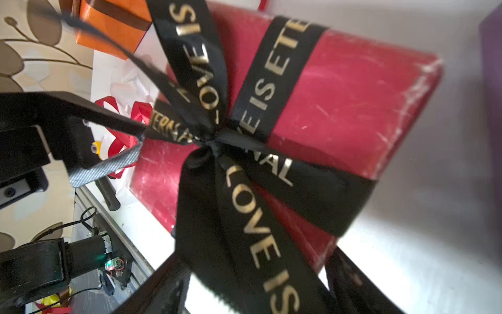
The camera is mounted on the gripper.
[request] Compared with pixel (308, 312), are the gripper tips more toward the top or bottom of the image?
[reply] top
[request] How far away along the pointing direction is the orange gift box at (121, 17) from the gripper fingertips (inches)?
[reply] 11.2 in
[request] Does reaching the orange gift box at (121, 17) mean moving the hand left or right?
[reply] left
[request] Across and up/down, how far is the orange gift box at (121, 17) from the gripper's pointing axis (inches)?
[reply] left: 8.8 in and up: 5.7 in
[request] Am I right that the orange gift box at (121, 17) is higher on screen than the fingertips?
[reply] yes
